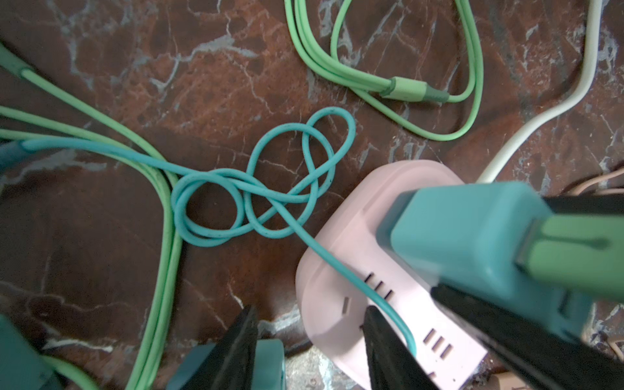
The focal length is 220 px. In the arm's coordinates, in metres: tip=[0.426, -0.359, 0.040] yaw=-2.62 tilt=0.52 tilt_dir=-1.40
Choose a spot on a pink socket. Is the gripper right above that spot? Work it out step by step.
Pink socket: pixel (324, 290)
Going straight down, the gripper lands at: (308, 320)
Gap right in the picture ~ 0.006 m
Gap up in the picture ~ 0.013 m
Picture right, in the arm's axes = (cos(yaw), sin(yaw)) = (cos(-2.62), sin(-2.62)) = (-0.867, -0.498)
Picture up, in the arm's axes = (-sin(yaw), cos(yaw)) = (0.498, -0.867)
Move = gap right * picture right + gap up * picture up = 0.006 * (-0.867, -0.498) + 0.013 * (0.498, -0.867) = (0.001, -0.014) m
Target = tip + move = (0.426, -0.359) + (0.001, -0.014) = (0.427, -0.373) m
Length of the move = sqrt(0.001**2 + (-0.014)**2) = 0.014 m
Lined up (within 0.02 m)? 0.014 < 0.02, so yes
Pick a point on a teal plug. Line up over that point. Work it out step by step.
Teal plug: pixel (465, 243)
Going straight down, the gripper lands at: (308, 320)
Gap right in the picture ~ 0.031 m
Gap up in the picture ~ 0.038 m
Picture right, in the arm's axes = (cos(yaw), sin(yaw)) = (cos(-2.62), sin(-2.62)) = (-0.867, -0.498)
Picture up, in the arm's axes = (-sin(yaw), cos(yaw)) = (0.498, -0.867)
Move = gap right * picture right + gap up * picture up = 0.031 * (-0.867, -0.498) + 0.038 * (0.498, -0.867) = (-0.008, -0.048) m
Target = tip + move = (0.426, -0.359) + (-0.008, -0.048) = (0.418, -0.407) m
Length of the move = sqrt((-0.008)**2 + (-0.048)**2) = 0.049 m
Lined up to begin with (within 0.02 m)? 0.049 >= 0.02, so no
